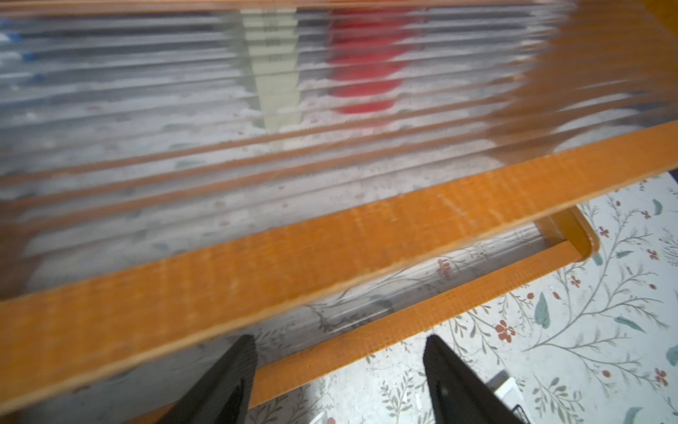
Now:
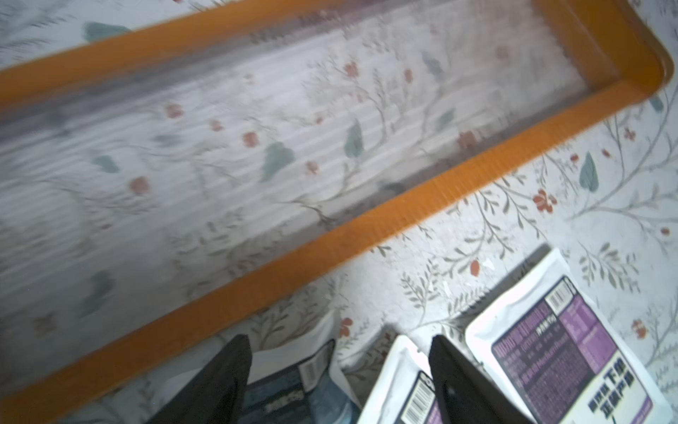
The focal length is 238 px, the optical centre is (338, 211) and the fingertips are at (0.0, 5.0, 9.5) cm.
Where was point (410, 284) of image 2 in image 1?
[388, 393]
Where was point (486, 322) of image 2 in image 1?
out of view
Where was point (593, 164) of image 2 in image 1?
[545, 304]
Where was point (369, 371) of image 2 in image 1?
out of view
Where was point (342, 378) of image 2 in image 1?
out of view
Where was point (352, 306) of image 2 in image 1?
[337, 406]
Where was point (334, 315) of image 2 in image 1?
[322, 418]
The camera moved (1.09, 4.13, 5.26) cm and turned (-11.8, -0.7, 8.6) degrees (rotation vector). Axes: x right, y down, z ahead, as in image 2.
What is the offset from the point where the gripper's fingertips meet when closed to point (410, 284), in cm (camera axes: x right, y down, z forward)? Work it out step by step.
Same point in image 1: (388, 393)
Lens distortion: small, but non-square pixels can throw off triangulation
Estimated depth ≈ 16.2 cm
Right of the camera ≈ 5.0 cm
Down from the camera ≈ 4.7 cm
Offset = (right, down, depth) − fingertips = (5.0, 4.7, 16.2) − (0.0, 5.0, 9.5) = (5.0, -0.3, 6.7) cm
If I closed now, would that point be between the fingertips? no
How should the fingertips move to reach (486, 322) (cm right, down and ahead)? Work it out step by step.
Same point in image 1: out of view, so can't triangulate
Estimated depth ≈ 16.0 cm
Right of the camera ≈ 10.0 cm
Down from the camera ≈ 7.0 cm
Offset = (right, down, depth) − fingertips = (10.0, 7.0, 16.0) − (0.0, 5.0, 9.5) = (10.0, 2.0, 6.5) cm
If I closed now, would that point be between the fingertips? no
